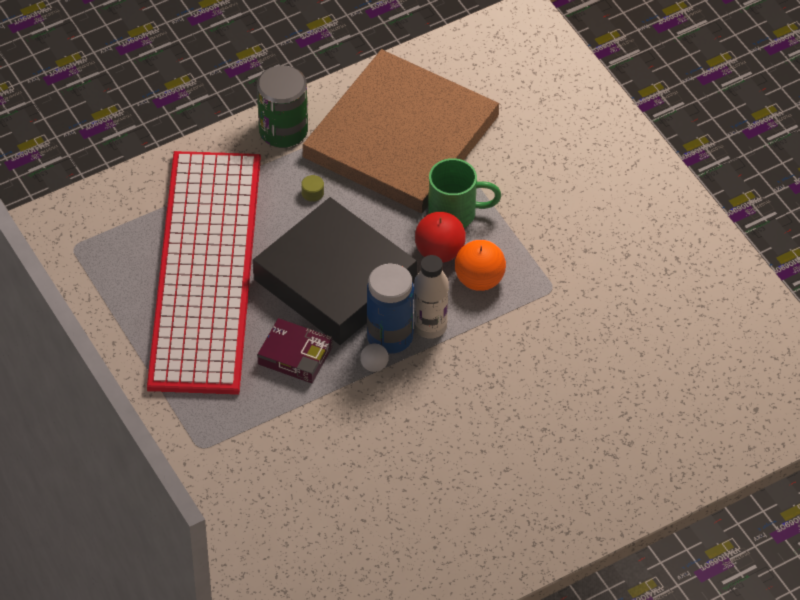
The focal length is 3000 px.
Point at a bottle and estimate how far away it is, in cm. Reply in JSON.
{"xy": [431, 298], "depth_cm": 419.6}
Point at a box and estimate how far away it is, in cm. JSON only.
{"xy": [328, 268], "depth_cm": 428.6}
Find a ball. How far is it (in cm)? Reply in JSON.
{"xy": [374, 357], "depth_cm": 420.5}
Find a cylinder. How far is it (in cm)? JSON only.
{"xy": [312, 188], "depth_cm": 440.7}
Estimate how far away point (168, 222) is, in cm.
437.9
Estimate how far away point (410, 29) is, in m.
5.894
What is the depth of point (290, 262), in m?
4.292
